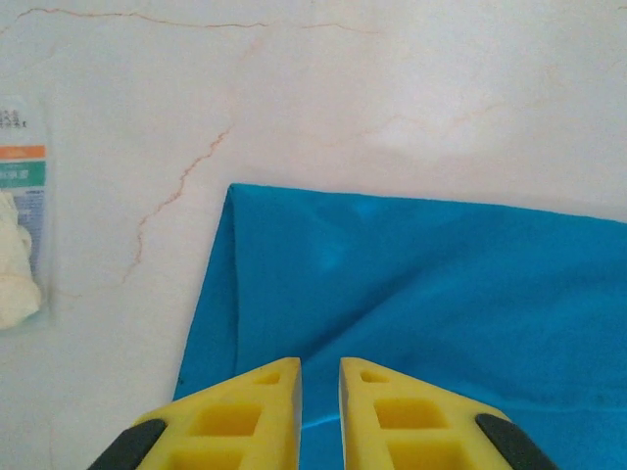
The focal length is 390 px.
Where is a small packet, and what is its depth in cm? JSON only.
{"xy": [24, 159], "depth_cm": 19.6}
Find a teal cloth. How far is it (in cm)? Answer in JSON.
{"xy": [495, 304], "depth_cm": 21.1}
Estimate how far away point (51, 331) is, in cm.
18.9
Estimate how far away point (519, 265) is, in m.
0.214
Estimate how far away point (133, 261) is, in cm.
19.7
